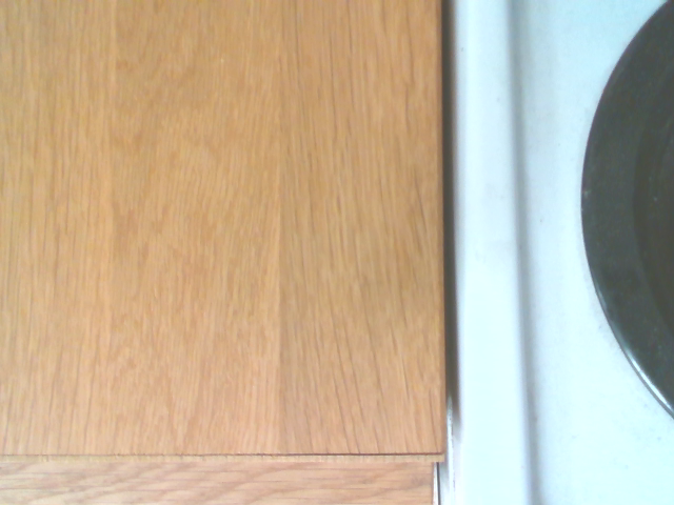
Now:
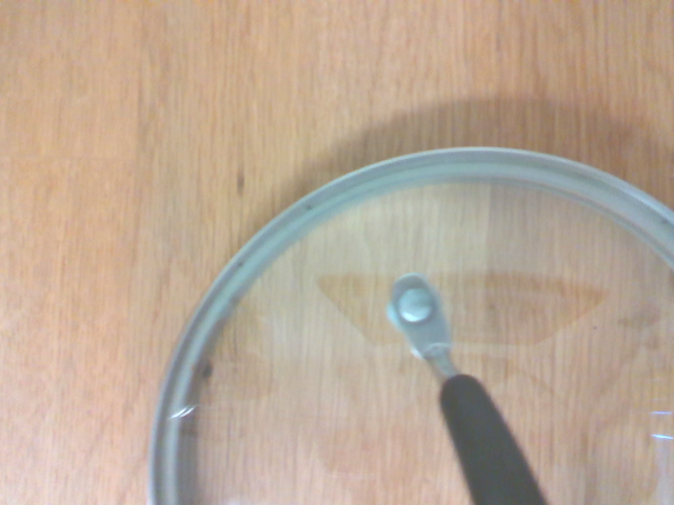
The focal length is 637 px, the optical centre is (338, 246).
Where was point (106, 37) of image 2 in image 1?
out of view
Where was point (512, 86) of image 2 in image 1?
out of view
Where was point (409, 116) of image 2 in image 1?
out of view
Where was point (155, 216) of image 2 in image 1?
out of view
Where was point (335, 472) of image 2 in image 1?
out of view
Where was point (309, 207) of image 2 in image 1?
out of view
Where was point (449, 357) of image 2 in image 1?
out of view
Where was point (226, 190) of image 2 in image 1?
out of view
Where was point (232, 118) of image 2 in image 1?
out of view
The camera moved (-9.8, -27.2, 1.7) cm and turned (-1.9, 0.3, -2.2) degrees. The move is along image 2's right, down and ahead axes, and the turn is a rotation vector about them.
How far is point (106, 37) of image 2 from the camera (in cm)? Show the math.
Same point in image 1: out of view, so can't triangulate
Estimated depth ~ 18.1 cm
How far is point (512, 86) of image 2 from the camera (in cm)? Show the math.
Same point in image 1: out of view, so can't triangulate
Estimated depth ~ 17.9 cm
